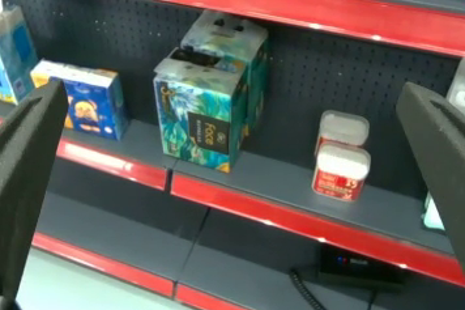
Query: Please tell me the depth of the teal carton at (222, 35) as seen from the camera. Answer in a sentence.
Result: It's 73.7 cm away.
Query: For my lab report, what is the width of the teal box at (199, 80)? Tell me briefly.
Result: Best guess: 14.7 cm.
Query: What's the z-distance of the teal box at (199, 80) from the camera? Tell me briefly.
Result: Roughly 65.3 cm.
